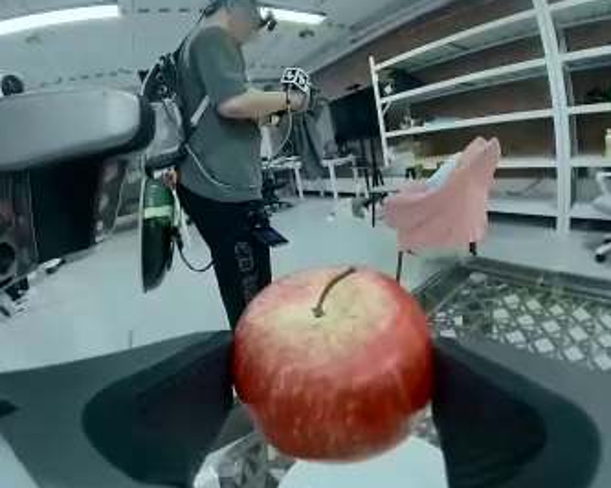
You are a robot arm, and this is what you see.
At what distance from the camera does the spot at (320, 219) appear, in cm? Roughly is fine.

349

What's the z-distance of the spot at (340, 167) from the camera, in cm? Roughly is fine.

444

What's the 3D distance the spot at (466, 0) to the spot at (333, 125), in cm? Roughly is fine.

239

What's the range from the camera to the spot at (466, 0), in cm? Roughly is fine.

181

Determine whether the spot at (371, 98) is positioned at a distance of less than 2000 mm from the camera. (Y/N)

N.

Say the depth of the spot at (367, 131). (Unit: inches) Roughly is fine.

128

